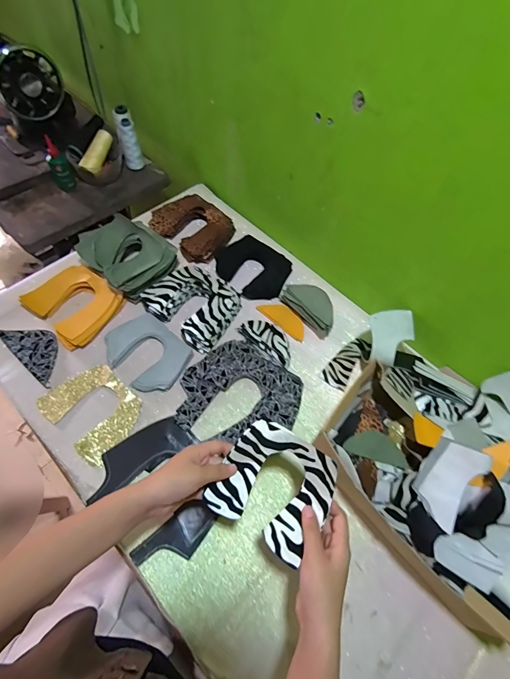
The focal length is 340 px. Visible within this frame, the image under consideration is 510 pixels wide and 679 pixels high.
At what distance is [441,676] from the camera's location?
0.439 meters

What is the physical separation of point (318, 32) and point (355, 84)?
84 mm

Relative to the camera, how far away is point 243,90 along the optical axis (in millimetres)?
619

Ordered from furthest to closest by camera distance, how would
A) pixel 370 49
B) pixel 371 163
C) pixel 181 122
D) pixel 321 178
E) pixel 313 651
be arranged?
pixel 181 122 → pixel 321 178 → pixel 371 163 → pixel 370 49 → pixel 313 651

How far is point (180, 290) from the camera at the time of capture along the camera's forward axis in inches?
26.11

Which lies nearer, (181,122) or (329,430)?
(329,430)

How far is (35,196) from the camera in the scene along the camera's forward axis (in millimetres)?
818

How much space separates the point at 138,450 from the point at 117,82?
0.891 metres

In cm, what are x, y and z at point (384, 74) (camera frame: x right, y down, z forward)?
(16.9, -34.7, 45.0)

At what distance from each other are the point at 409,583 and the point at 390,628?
60mm

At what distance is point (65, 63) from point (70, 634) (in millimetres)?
1409

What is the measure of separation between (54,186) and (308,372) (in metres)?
0.758

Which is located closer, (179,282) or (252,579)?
(252,579)

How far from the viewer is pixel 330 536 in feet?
1.275

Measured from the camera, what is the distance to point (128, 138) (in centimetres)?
80.4

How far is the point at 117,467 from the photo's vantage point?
1.747 feet

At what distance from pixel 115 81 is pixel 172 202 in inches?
15.03

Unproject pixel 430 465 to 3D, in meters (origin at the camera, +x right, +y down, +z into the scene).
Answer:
(0.253, 0.182, 0.496)

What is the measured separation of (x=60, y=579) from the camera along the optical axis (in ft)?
1.100

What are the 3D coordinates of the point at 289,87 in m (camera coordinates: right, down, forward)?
(0.053, -0.394, 0.537)

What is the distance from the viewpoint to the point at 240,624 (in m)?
0.459

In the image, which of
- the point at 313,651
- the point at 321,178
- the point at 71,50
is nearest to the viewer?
the point at 313,651

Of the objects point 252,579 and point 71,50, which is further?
point 71,50
